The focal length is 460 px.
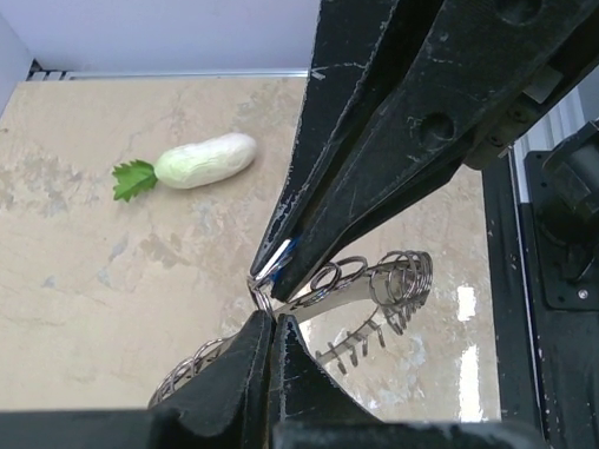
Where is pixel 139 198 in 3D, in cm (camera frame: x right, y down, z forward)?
(-21.0, -3.4, 60.4)

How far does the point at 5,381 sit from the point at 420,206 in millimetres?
518

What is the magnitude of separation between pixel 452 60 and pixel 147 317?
49.5cm

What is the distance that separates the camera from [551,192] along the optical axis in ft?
1.714

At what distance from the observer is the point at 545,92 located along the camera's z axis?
0.121 m

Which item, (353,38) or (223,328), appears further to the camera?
(223,328)

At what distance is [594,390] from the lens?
0.430m

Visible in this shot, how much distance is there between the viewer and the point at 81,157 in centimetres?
65.0

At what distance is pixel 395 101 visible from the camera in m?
0.108

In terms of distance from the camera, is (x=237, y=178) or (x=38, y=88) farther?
(x=38, y=88)

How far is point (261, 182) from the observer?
23.44 inches

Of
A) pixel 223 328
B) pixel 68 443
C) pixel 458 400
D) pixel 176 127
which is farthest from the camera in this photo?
pixel 176 127

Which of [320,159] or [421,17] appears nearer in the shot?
[421,17]

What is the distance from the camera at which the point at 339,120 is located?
11.8 cm

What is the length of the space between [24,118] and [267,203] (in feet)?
1.378

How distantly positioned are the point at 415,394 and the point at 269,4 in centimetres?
53.8

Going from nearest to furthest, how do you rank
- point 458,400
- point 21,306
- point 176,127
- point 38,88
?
1. point 458,400
2. point 21,306
3. point 176,127
4. point 38,88

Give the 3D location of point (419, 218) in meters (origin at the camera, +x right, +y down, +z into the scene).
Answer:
(0.142, -0.007, 0.546)

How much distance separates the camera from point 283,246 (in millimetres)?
142

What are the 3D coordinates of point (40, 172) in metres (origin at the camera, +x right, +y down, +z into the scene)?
(-0.364, -0.073, 0.645)

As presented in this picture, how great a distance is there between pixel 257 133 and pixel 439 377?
38.6 cm

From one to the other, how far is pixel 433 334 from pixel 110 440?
1.586ft

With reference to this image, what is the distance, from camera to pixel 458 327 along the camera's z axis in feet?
1.573
